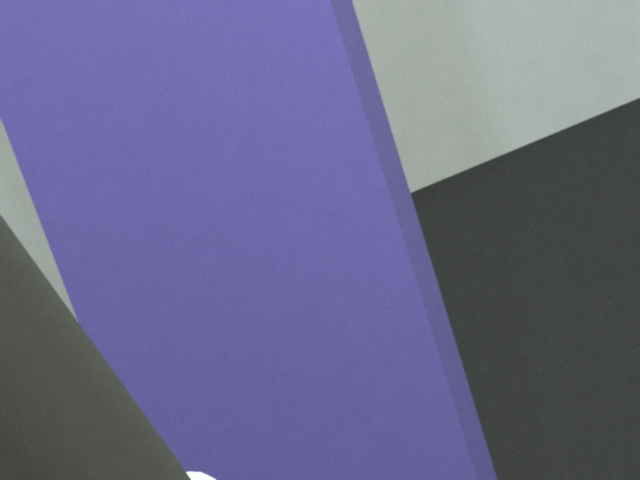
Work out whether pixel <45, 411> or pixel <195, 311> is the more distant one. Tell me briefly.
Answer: Farther: pixel <195, 311>
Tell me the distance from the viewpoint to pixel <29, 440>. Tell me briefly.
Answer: Approximately 0.57 metres.
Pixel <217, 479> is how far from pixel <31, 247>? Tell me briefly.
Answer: They're about 1.17 metres apart.
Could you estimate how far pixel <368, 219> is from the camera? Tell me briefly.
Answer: Its depth is about 1.58 metres.
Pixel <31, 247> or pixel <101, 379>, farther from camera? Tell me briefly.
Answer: I think pixel <31, 247>.
